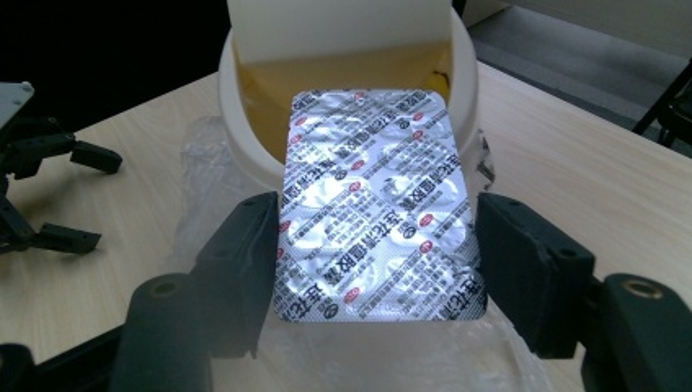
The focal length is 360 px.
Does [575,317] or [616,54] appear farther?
[616,54]

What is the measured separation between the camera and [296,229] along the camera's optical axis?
8.9 centimetres

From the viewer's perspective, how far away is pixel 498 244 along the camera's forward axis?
81 mm

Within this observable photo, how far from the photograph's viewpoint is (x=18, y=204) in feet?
1.137

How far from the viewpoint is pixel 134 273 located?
291mm

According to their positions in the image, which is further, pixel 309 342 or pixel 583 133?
pixel 583 133

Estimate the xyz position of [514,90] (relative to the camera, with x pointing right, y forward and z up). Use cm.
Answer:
(19.6, 40.8, 12.1)

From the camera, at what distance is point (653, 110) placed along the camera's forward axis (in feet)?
2.589

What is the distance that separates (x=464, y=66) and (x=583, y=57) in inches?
72.11

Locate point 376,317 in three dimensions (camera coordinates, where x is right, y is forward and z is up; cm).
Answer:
(0.7, 8.0, -2.8)

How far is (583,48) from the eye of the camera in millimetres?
1624

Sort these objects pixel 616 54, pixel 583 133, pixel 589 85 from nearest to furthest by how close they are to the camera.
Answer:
pixel 583 133 → pixel 589 85 → pixel 616 54

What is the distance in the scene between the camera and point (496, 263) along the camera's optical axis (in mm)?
81

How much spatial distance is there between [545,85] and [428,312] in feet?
5.502

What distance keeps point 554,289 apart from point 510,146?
315mm

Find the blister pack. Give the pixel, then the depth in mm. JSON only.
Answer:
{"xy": [371, 203], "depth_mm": 92}

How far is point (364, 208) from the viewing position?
0.299ft

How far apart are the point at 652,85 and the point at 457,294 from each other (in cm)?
186.5
